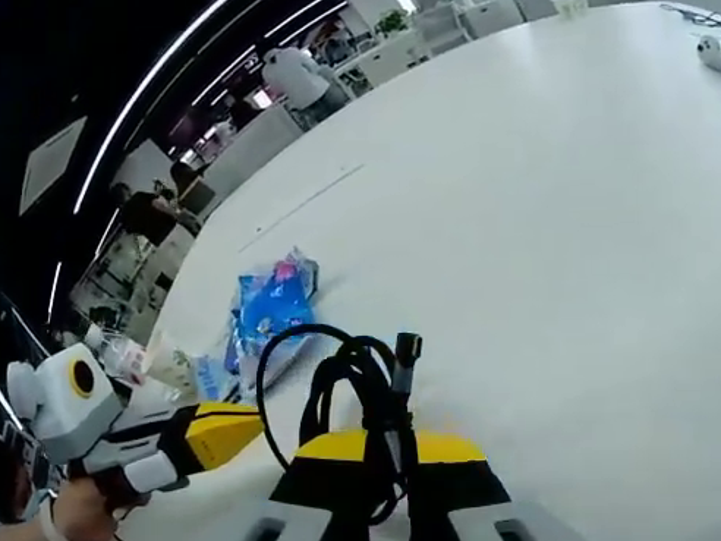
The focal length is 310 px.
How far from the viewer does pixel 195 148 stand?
10.794 feet

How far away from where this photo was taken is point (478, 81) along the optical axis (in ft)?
1.542

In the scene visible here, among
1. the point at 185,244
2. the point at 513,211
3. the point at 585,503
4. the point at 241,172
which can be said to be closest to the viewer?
the point at 585,503

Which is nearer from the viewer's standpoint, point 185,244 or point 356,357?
point 356,357

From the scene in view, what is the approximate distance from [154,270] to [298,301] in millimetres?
4499

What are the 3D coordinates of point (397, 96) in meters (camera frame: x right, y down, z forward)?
(0.081, -0.428, 0.667)

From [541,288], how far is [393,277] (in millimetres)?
127

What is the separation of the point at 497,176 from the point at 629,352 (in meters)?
0.205

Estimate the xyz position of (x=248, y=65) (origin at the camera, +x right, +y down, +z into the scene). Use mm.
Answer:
(-1261, -2240, 2665)

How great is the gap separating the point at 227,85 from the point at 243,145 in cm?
246.2

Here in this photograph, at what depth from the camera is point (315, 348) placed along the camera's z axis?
0.268 m

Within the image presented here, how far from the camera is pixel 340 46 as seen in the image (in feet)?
11.411

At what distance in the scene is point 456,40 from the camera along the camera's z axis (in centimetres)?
224.2

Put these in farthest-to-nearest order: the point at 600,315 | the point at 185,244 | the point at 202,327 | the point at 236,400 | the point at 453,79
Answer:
the point at 185,244
the point at 453,79
the point at 202,327
the point at 236,400
the point at 600,315

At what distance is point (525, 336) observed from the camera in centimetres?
16.2

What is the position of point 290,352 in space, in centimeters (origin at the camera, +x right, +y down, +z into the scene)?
(-6.2, 7.1, 26.1)

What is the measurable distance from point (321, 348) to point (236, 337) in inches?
5.15

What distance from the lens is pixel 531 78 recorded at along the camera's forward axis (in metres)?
0.373

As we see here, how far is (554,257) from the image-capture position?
181 mm

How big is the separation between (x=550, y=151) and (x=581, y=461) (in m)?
0.269

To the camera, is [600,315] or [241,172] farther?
[241,172]

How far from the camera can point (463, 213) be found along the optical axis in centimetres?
26.4

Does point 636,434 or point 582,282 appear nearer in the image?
point 636,434
